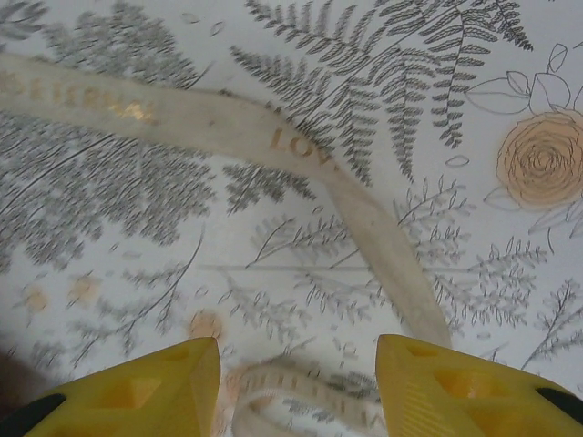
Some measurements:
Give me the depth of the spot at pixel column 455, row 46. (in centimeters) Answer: It's about 14.1 cm away.
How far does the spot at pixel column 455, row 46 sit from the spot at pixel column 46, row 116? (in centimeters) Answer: Best guess: 18.3 cm.
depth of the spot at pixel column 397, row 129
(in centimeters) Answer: Roughly 15.1 cm.
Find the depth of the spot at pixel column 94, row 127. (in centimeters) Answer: Approximately 16.3 cm.
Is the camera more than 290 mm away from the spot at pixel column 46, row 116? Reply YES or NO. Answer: NO.
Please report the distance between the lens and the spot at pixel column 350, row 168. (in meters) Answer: The depth is 0.156 m.
